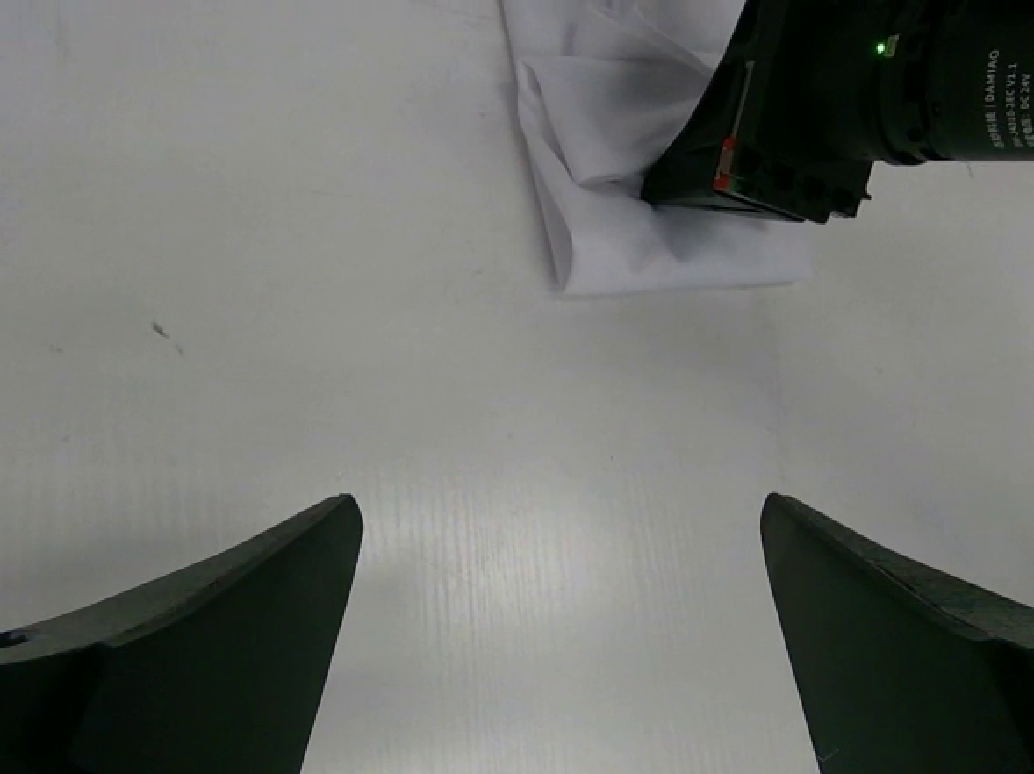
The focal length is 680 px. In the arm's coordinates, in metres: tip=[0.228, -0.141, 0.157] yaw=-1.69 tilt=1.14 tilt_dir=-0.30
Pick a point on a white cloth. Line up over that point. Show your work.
White cloth: at (610, 71)
Where the gripper would land: (406, 541)
Error right in the picture ≈ 0.093 m
Error up in the picture ≈ 0.249 m
Picture right, in the arm's axes = (cos(yaw), sin(yaw)) = (cos(-1.69), sin(-1.69)) = (-0.119, -0.993)
Picture up, in the arm's axes = (-sin(yaw), cos(yaw)) = (0.993, -0.119)
Move = error right × picture right + error up × picture up = 0.093 × (-0.119, -0.993) + 0.249 × (0.993, -0.119) = (0.236, -0.122) m
New position = tip + move = (0.228, -0.141) + (0.236, -0.122) = (0.464, -0.263) m
Length of the move = √(0.236² + (-0.122)²) = 0.266 m
Already lined up (within 0.02 m)? 0.266 ≥ 0.02, so no
